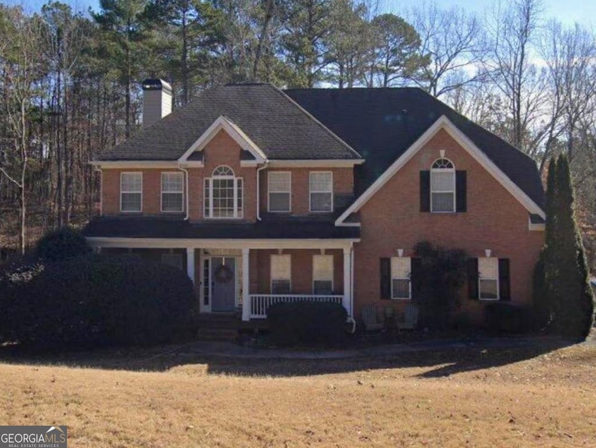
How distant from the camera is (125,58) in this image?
41188mm

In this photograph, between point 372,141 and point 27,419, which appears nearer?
point 27,419

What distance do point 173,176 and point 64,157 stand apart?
24.3 meters

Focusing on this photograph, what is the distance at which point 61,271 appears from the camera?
1827cm

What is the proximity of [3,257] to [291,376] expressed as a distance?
3023 cm

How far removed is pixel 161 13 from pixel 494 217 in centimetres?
2846

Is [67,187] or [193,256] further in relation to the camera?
[67,187]

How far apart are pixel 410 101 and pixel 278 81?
1444 cm

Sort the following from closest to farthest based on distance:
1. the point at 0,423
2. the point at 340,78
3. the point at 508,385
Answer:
the point at 0,423, the point at 508,385, the point at 340,78

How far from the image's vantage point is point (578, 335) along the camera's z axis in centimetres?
1897

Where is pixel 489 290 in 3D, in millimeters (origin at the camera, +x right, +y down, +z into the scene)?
(6271, 2195, 20844)

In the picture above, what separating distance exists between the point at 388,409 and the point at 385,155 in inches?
597

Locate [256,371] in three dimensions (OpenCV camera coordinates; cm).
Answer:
(-99, 356, 1538)

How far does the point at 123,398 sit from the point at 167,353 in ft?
27.4

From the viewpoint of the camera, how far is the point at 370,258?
21.3 meters

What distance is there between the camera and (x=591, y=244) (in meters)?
38.1

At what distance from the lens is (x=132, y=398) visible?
981 centimetres

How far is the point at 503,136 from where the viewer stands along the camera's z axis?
136 ft

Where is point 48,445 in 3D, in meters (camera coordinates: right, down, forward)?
(-3.13, 2.78, 7.96)

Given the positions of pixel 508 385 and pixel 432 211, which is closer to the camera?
pixel 508 385

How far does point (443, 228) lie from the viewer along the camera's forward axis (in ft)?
69.1

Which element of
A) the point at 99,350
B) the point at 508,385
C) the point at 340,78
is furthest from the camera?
the point at 340,78

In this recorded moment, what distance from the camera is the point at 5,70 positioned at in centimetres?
3306
